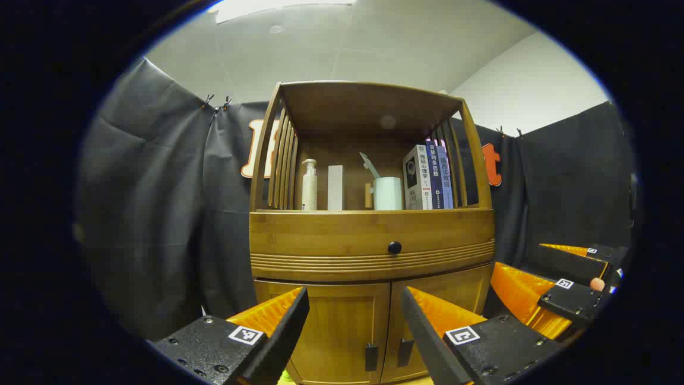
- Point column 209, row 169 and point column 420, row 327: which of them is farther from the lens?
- Point column 209, row 169 is more distant.
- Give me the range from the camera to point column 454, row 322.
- 6.9 cm from the camera.
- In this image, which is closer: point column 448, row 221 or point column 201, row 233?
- Point column 448, row 221 is nearer the lens.
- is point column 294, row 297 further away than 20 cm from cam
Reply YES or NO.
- NO
